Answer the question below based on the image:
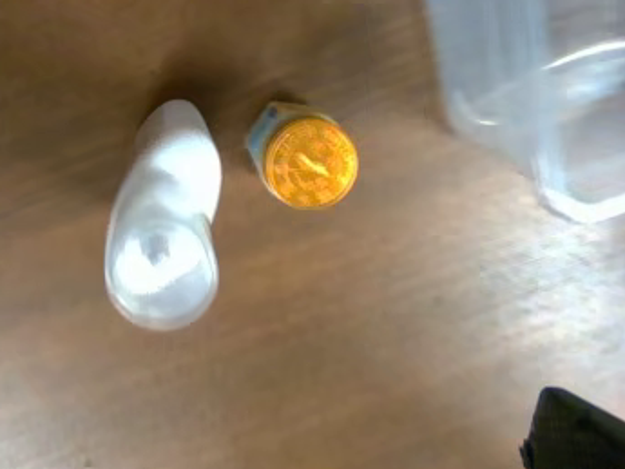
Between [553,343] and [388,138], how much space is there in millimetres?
171

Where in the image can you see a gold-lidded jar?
[303, 160]

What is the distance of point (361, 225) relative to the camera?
1.044 feet

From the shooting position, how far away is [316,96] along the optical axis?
289 millimetres

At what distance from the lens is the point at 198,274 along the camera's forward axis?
16.4 cm

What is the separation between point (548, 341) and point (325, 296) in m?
0.146

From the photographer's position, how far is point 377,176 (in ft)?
1.018

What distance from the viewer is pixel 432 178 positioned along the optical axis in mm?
318

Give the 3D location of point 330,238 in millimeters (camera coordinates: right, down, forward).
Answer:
(9, 2, 317)

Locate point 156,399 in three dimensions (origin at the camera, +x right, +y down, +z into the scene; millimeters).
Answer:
(-88, 93, 326)

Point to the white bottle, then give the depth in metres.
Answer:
(163, 218), 0.162 metres

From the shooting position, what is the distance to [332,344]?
339 mm

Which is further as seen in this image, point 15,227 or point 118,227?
point 15,227

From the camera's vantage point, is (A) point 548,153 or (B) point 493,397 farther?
(B) point 493,397

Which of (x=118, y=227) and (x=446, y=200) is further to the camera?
(x=446, y=200)

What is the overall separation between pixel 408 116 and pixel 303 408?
6.97 inches

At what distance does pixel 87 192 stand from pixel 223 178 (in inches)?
2.65

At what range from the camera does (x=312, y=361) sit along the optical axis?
340 mm

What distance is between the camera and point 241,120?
0.932ft
